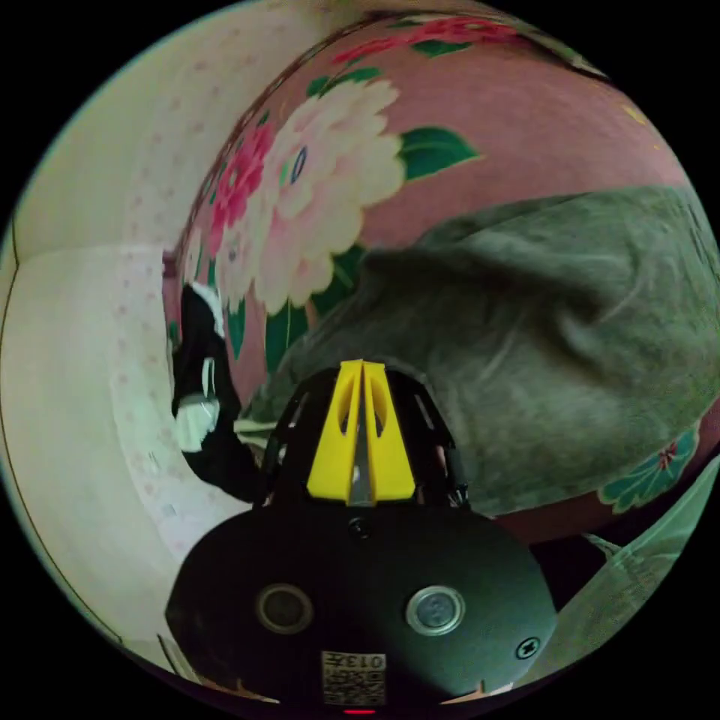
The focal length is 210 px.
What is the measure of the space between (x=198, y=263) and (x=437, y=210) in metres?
1.432

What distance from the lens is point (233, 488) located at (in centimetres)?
69.8

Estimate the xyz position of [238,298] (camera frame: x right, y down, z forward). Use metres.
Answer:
(-0.417, -0.231, 0.614)

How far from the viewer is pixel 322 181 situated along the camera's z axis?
14.20 inches

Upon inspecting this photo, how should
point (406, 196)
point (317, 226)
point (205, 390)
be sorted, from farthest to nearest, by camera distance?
point (205, 390) → point (317, 226) → point (406, 196)

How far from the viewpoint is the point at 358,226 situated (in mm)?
323

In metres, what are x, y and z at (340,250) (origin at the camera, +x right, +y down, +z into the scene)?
(-0.040, -0.214, 0.350)

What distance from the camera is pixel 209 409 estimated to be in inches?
28.27

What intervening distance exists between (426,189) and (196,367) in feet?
3.228

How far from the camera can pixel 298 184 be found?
40.9 centimetres

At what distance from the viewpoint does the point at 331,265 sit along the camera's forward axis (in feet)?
1.201

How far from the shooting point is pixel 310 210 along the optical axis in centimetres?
38.8

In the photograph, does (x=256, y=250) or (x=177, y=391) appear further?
(x=177, y=391)

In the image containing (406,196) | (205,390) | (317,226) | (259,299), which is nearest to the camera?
(406,196)

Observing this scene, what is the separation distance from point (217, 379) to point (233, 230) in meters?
0.605

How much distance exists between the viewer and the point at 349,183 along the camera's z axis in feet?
1.058

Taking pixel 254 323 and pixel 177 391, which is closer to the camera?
pixel 254 323

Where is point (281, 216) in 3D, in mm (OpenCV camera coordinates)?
(-215, -400, 452)

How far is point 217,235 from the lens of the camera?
0.779 meters

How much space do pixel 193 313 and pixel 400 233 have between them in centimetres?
90.7

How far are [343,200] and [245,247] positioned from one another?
0.439 metres

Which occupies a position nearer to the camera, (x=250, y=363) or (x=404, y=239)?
(x=404, y=239)

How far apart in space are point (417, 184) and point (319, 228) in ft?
0.709
